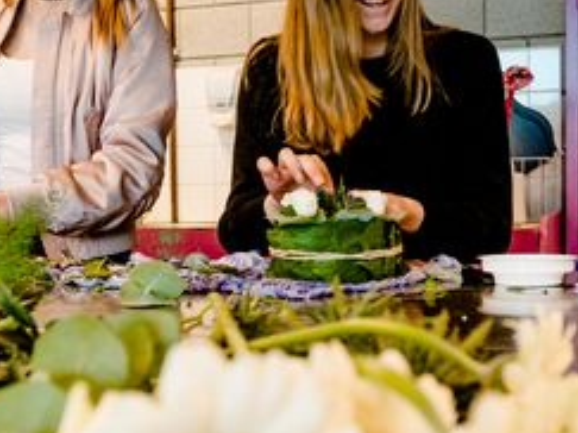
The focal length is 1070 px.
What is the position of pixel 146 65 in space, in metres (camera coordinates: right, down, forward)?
(-0.29, -0.31, 2.21)

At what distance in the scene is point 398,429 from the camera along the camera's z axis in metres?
0.29

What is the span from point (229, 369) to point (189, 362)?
10 millimetres

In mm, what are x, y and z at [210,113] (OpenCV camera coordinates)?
(-293, -384, 4044)

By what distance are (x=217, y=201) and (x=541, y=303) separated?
9.55ft

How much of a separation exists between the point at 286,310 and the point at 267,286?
2.44 ft

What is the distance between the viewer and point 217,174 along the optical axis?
4.04 m

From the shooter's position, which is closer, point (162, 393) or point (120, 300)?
point (162, 393)

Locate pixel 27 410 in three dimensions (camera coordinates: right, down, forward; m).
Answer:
(-0.08, 0.06, 0.35)

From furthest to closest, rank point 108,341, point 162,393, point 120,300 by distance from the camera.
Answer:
point 120,300
point 108,341
point 162,393

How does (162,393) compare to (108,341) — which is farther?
(108,341)

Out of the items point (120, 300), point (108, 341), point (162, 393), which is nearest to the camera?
point (162, 393)

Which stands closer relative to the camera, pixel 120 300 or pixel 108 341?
pixel 108 341

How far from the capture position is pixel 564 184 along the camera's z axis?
337 cm

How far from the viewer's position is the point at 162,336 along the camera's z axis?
425 mm

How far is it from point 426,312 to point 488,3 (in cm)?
275

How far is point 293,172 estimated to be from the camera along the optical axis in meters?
1.55

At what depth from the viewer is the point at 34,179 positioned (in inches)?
83.4

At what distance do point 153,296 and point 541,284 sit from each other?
498 mm

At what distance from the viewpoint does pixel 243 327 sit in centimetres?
57

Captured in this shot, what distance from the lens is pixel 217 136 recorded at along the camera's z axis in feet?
13.3

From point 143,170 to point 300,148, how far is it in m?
0.31

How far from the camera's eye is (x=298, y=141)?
2.15 meters
